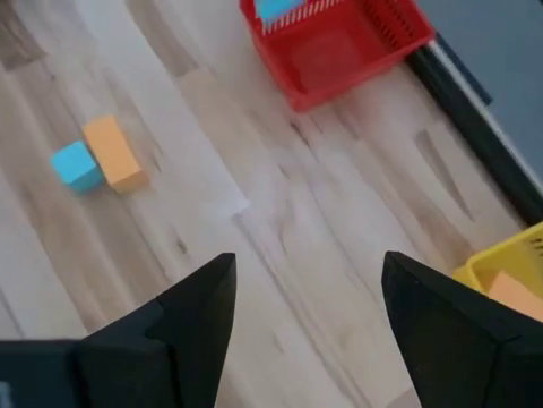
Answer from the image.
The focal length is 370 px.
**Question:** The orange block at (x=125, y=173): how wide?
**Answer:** 29 mm

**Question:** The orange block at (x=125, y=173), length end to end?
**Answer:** 68 mm

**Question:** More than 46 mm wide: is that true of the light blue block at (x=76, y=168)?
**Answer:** nope

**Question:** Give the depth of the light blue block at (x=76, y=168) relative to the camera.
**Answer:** 306 mm

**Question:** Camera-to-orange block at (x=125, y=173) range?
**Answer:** 310 mm

